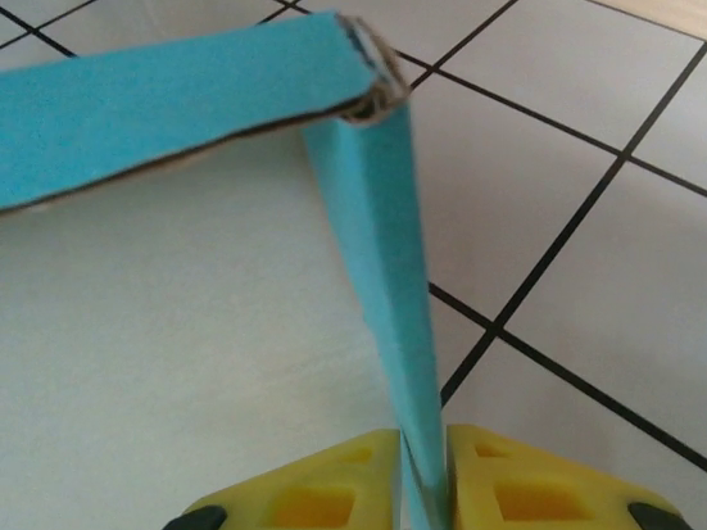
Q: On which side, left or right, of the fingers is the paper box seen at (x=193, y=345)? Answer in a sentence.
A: Horizontally, the paper box seen at (x=193, y=345) is offset from the gripper to the left.
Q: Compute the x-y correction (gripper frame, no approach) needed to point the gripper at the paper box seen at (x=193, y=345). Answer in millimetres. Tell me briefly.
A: It's 74 millimetres to the left and 25 millimetres down.
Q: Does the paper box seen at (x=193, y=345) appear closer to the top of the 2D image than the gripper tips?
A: Yes.
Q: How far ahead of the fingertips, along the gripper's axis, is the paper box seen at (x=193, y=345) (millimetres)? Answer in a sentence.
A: To be level with the paper box seen at (x=193, y=345), the gripper must still advance 69 millimetres.
